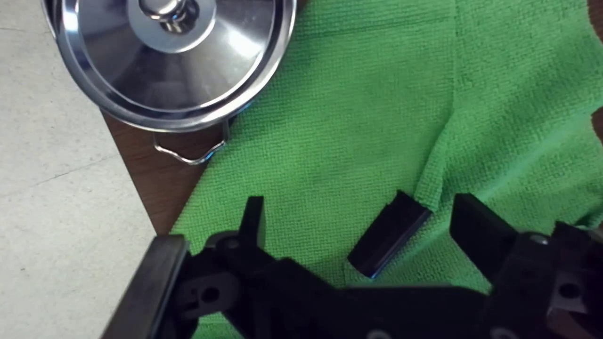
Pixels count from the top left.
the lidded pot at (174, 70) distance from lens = 15.3 centimeters
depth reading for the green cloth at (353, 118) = 18.4 centimeters
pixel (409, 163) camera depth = 18.0 centimeters
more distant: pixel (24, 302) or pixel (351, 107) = pixel (24, 302)
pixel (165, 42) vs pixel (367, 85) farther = pixel (367, 85)
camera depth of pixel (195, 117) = 15.4 centimeters
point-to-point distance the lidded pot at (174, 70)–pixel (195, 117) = 2.2 centimeters
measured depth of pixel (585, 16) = 16.5 centimeters
